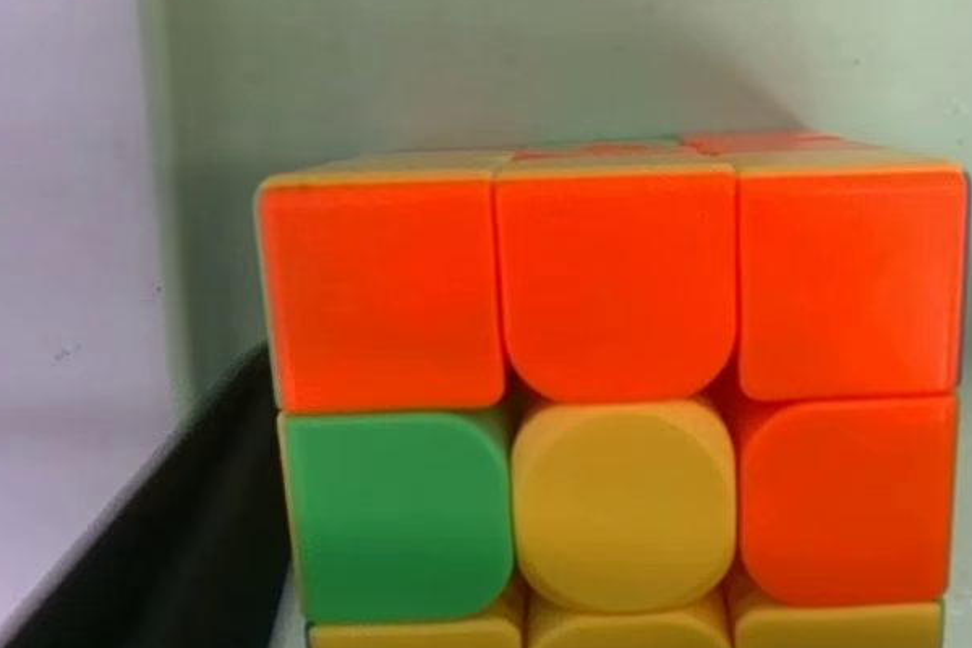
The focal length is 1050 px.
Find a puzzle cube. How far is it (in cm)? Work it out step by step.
Location: (622, 504)
Opposite edges: (512, 512), (735, 502)
Apparent span = √((735 - 512)² + (512 - 502)²) = 223 px
Real span ≈ 1.9 cm
Distance from the camera = focal length × real span / apparent span = 1050 × 1.9 / 223 = 8.9 cm
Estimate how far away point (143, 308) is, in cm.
13.9
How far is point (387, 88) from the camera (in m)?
0.131
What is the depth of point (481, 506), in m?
0.087
